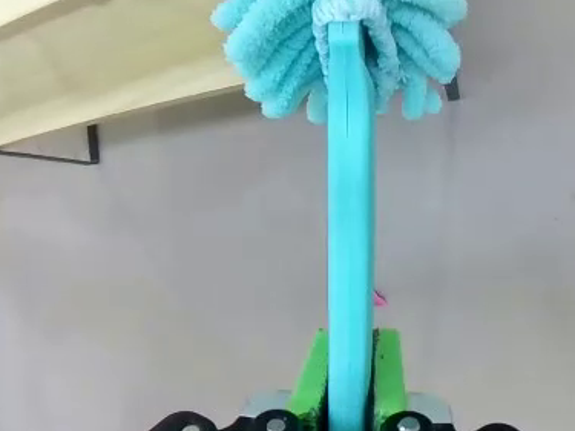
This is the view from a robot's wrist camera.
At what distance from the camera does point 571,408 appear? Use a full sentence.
From the look of it, point 571,408 is 45.2 cm from the camera.
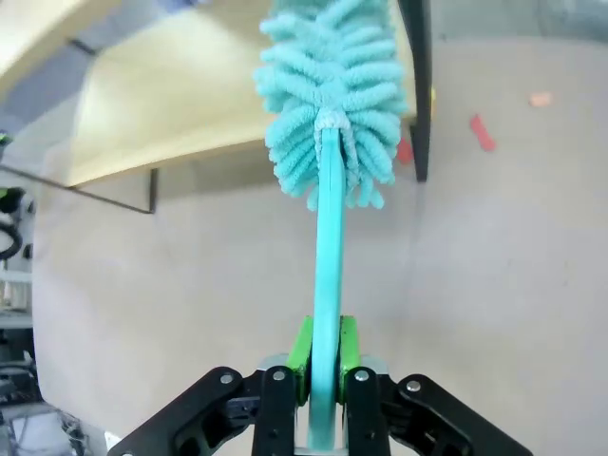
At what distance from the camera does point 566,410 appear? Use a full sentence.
From the look of it, point 566,410 is 29.1 cm from the camera.
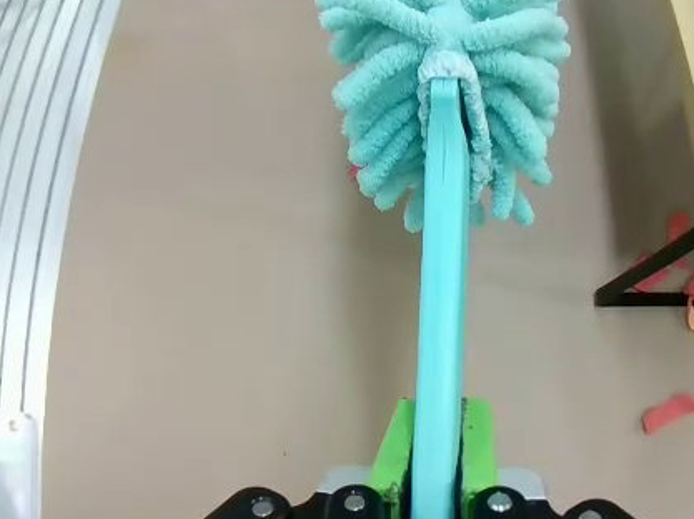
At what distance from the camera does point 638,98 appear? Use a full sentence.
From the look of it, point 638,98 is 45.7 cm from the camera.
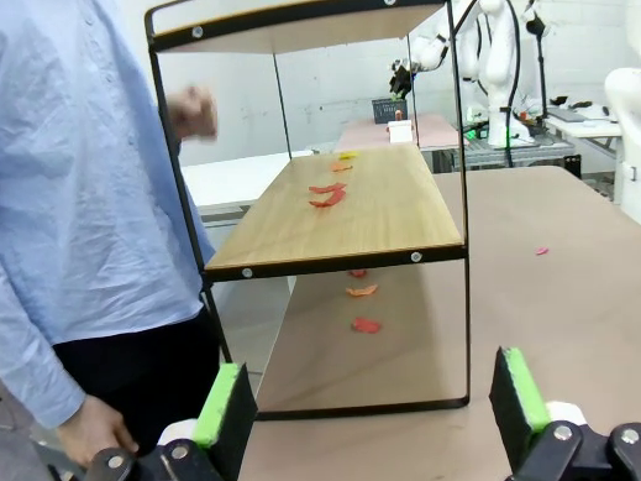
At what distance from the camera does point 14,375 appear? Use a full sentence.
From the look of it, point 14,375 is 35.1 cm from the camera.
